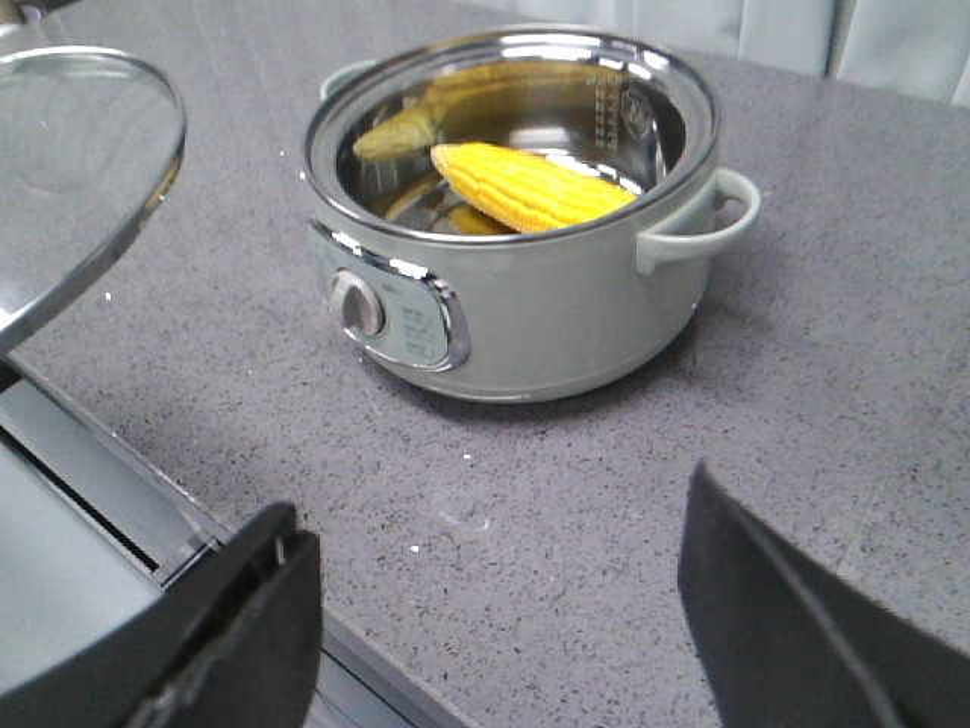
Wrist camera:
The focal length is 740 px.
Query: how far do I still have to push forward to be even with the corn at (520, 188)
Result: The corn at (520, 188) is 0.37 metres ahead.
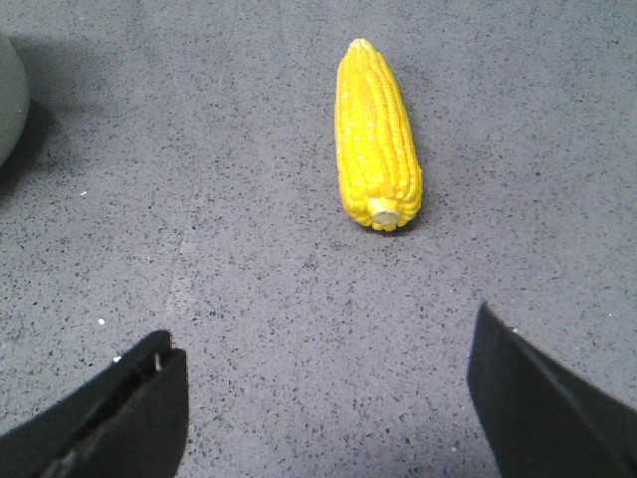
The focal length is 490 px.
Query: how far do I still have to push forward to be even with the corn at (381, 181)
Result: The corn at (381, 181) is 0.18 metres ahead.
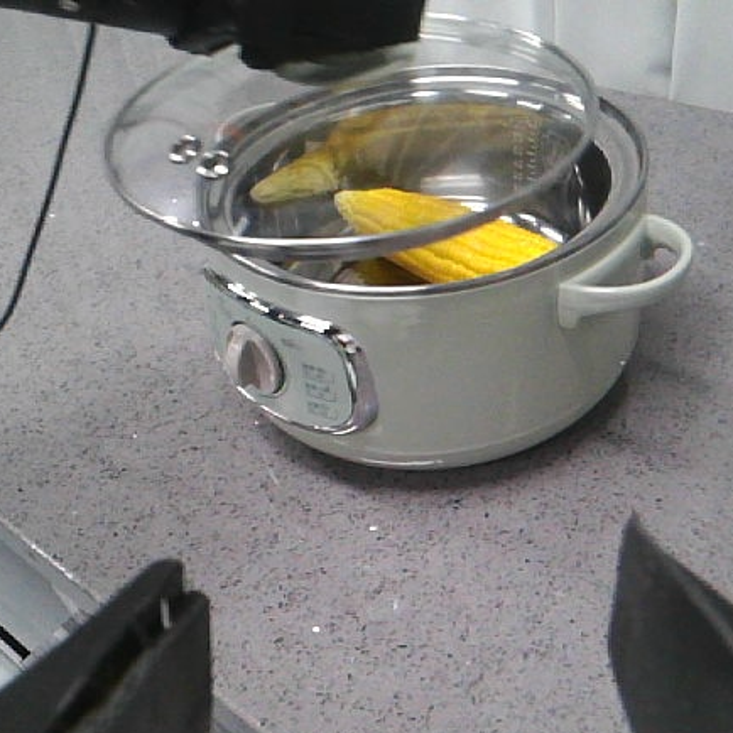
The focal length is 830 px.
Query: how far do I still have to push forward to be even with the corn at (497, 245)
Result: The corn at (497, 245) is 0.35 metres ahead.
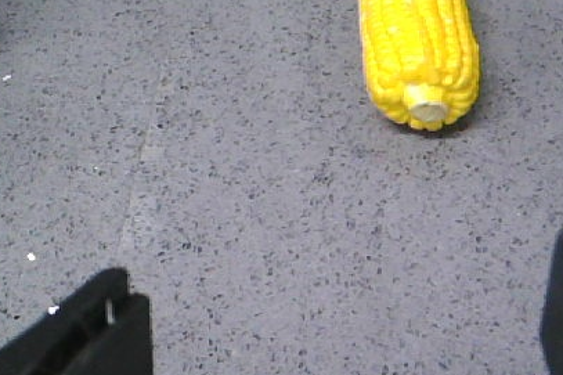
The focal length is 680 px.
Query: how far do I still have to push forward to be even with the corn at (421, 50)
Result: The corn at (421, 50) is 0.18 metres ahead.
